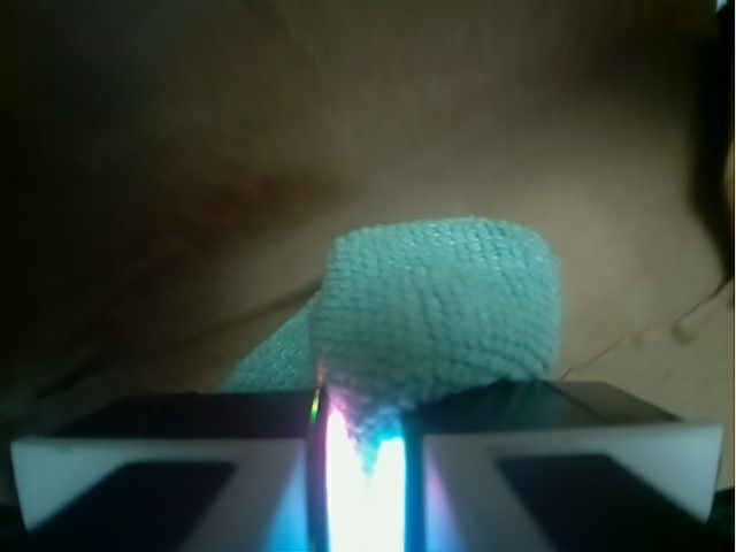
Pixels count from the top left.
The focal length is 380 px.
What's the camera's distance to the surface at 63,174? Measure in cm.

Roughly 8.3 centimeters.

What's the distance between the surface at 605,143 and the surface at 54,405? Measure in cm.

Roughly 16.2 centimeters.

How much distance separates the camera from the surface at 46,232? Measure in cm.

Roughly 8.5 centimeters.

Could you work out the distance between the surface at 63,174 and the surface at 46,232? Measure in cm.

Roughly 1.5 centimeters.

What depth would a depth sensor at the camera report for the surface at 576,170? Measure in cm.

Roughly 9.7 centimeters.

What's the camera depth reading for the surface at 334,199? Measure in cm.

Roughly 9.1 centimeters.

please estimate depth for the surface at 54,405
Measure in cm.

Roughly 9.4 centimeters.

